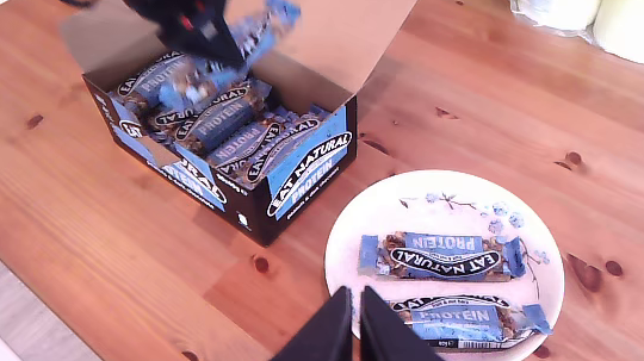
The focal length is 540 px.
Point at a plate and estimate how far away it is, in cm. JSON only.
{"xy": [419, 201], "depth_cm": 51.1}
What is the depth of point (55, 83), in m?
0.65
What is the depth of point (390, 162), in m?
0.56
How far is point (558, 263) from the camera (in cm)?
44.2
